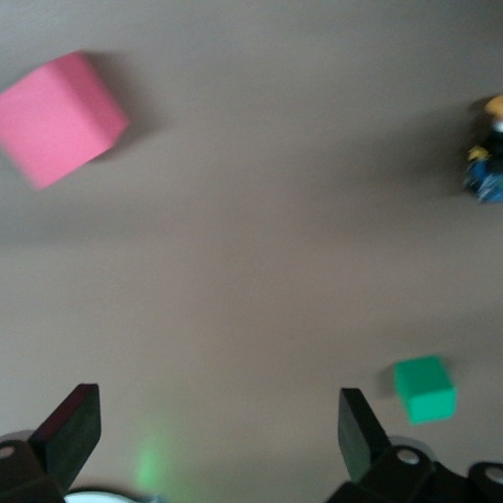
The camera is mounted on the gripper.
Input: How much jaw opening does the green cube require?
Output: Looks like 59 mm.
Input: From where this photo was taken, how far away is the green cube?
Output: 443 mm, roughly.
